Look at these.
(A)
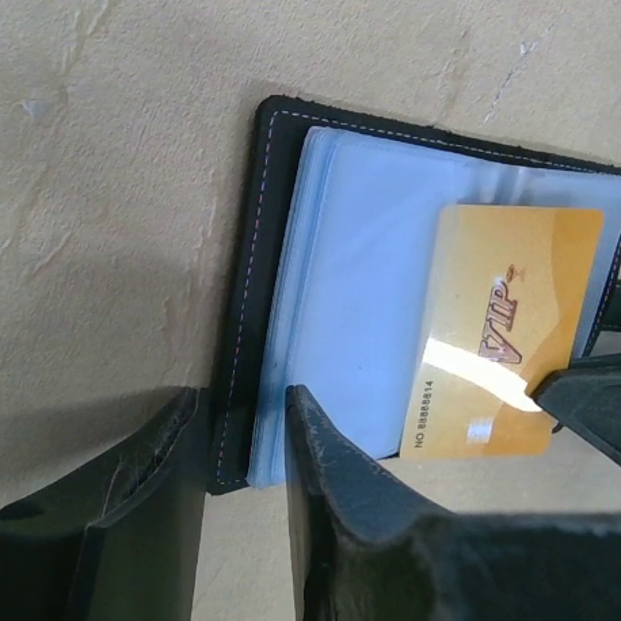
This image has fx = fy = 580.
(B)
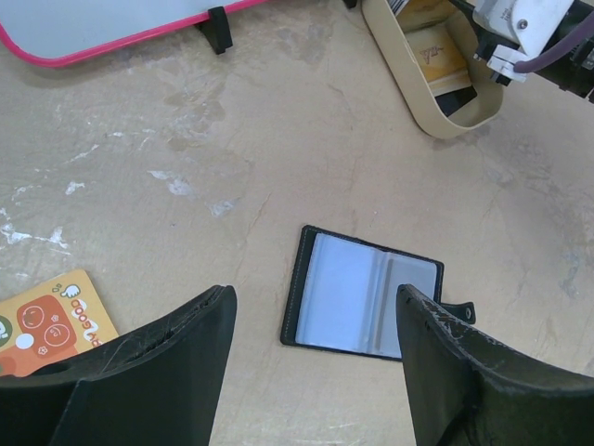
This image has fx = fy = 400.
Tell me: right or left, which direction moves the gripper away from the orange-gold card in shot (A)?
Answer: Left.
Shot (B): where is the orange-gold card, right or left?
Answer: Left.
